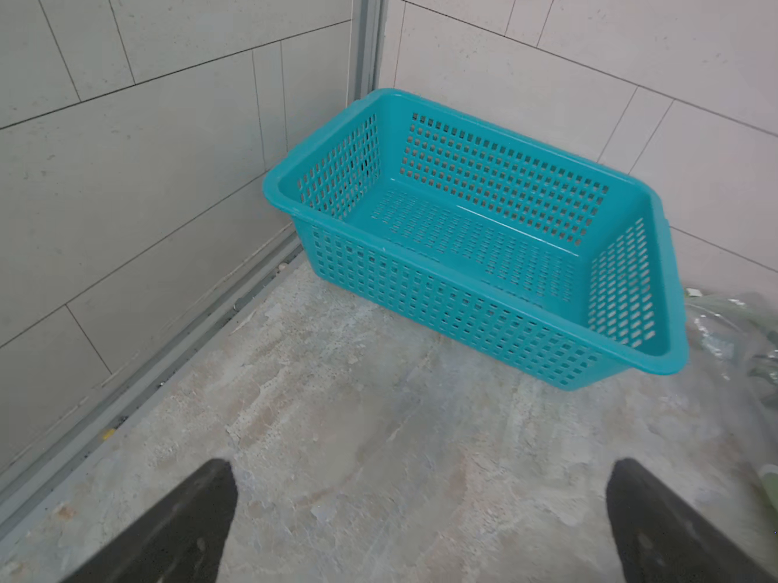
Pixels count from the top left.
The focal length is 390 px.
Compared with the fingertips, the basket at column 475, row 229 sits off to the side by 2.6 inches right.
Looking through the camera, the basket at column 475, row 229 is about 19.0 inches away.
